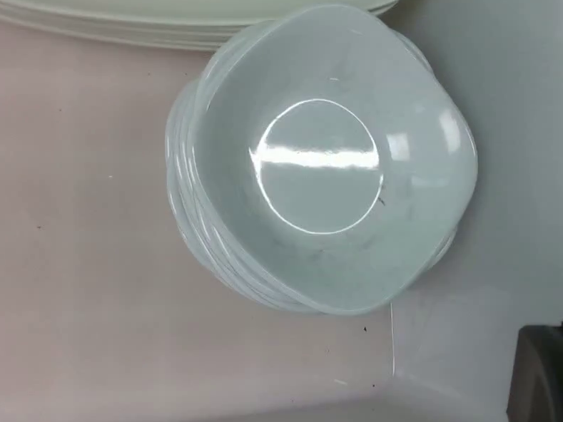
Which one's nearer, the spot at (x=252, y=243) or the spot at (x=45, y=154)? The spot at (x=252, y=243)
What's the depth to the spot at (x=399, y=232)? Around 30.5 centimetres
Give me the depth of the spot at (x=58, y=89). Around 32.1 centimetres
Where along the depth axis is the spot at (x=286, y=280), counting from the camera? Around 26.8 centimetres
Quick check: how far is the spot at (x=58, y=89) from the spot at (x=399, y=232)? Around 18.0 centimetres
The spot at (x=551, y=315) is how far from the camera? Around 27.6 centimetres
